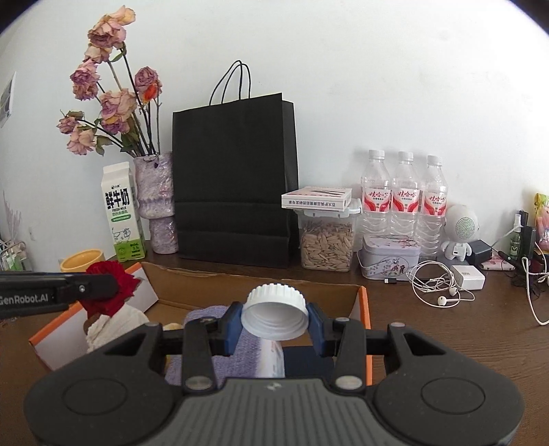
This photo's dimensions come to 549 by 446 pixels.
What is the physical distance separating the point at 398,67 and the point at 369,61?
0.065 meters

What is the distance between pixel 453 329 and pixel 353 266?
0.774ft

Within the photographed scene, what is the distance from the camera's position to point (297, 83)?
1.519 feet

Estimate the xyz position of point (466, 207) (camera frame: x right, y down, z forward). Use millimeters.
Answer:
(397, -85, 416)

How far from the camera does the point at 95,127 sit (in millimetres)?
434

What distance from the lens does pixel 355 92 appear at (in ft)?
1.441

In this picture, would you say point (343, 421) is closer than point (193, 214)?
Yes

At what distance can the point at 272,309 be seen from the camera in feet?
0.450

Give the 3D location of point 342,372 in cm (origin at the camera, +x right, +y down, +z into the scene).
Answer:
(1.8, 3.3, 6.1)

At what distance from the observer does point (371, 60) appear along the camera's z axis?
0.400 m

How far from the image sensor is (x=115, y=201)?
49.1 centimetres

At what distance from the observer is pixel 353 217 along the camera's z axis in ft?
1.365

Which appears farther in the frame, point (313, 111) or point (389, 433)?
point (313, 111)

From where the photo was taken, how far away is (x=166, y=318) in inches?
13.34

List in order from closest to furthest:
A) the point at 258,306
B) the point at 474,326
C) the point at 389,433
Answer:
the point at 389,433 < the point at 258,306 < the point at 474,326

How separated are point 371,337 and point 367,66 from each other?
1.793 feet

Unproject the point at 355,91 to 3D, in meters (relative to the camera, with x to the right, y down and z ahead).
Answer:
(0.166, -0.324, 0.438)

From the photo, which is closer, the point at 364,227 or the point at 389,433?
the point at 389,433

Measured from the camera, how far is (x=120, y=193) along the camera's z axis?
1.610 ft

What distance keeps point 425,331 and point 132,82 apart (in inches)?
25.21

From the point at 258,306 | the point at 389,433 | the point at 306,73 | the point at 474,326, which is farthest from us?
the point at 306,73

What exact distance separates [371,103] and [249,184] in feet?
1.006

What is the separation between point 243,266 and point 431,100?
535mm
